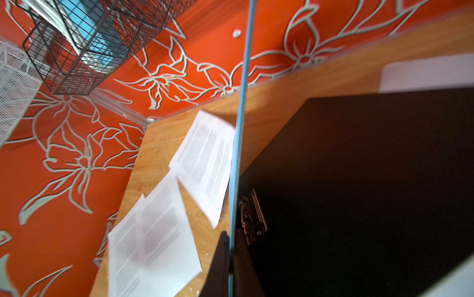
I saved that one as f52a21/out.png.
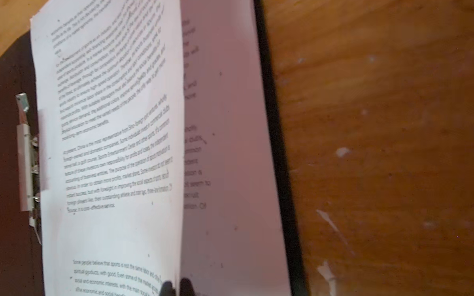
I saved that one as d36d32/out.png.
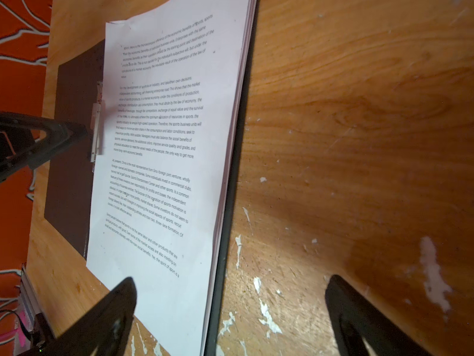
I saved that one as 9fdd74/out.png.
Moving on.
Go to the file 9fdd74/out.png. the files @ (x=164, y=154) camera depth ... 19.1 centimetres.
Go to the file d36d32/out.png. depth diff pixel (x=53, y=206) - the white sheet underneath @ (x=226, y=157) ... 6.5 centimetres.
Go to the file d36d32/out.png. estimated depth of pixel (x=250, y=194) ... 12.8 centimetres.
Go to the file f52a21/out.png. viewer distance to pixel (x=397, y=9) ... 29.5 centimetres.
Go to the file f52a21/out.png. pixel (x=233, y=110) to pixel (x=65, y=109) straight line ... 62.4 centimetres.
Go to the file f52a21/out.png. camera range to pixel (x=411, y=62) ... 27.6 centimetres.
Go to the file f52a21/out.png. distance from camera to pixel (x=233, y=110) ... 48.6 centimetres.
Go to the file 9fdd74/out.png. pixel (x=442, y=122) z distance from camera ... 8.8 centimetres.
